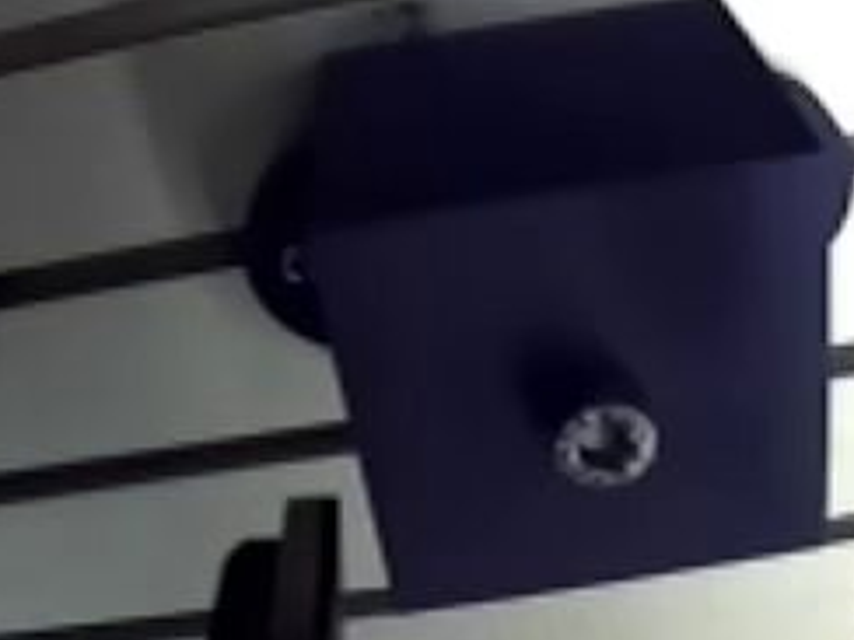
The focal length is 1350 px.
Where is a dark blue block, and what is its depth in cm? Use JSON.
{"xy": [582, 243], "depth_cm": 18.6}
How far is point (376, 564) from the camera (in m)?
0.315
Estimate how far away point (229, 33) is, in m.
0.240
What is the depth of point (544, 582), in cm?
22.1
